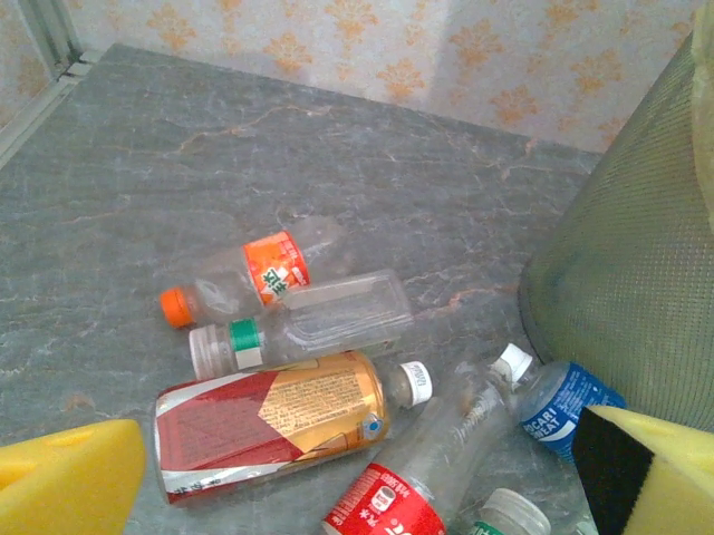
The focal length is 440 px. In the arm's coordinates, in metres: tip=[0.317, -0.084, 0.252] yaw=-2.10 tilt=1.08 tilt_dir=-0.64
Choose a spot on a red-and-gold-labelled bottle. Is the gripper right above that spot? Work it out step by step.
Red-and-gold-labelled bottle: at (268, 425)
Spot straight below the gripper: (290, 528)
Gap right in the picture ≈ -0.020 m
Gap up in the picture ≈ 0.048 m
Picture right, in the arm's axes = (cos(yaw), sin(yaw)) = (cos(-2.10), sin(-2.10)) = (-0.505, -0.863)
Picture up, in the arm's axes = (-sin(yaw), cos(yaw)) = (0.863, -0.505)
Move = gap right * picture right + gap up * picture up = -0.020 * (-0.505, -0.863) + 0.048 * (0.863, -0.505) = (0.052, -0.007) m
Target = tip + move = (0.317, -0.084) + (0.052, -0.007) = (0.369, -0.091) m
Length of the move = sqrt(0.052^2 + (-0.007)^2) = 0.052 m
Lined up (within 0.02 m)? 0.052 >= 0.02, so no
